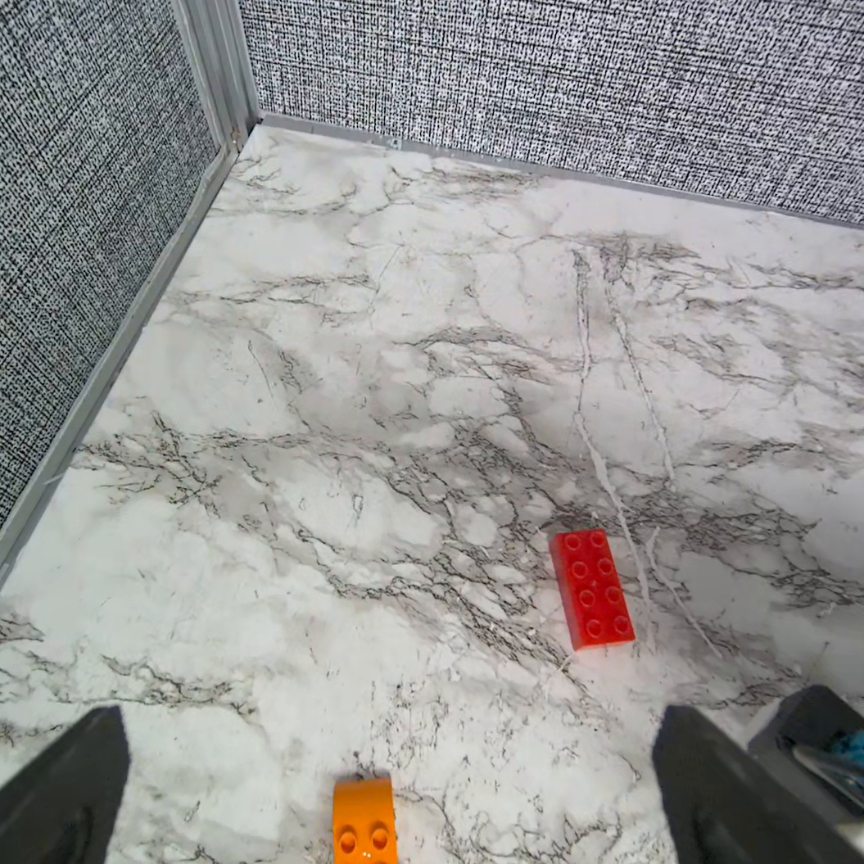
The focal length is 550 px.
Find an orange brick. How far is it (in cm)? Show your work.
Location: (360, 805)
Opposite edges: (333, 843), (396, 840)
Apparent span = sqrt((396 - 333)^2 + (843 - 840)^2) = 63 px
Actual span ≈ 3.1 cm
Depth = focal length * actual span / apparent span = 550 * 3.1 / 63 = 27.1 cm
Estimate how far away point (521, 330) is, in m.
0.429
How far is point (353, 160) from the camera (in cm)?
51.6
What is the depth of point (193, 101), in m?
0.534
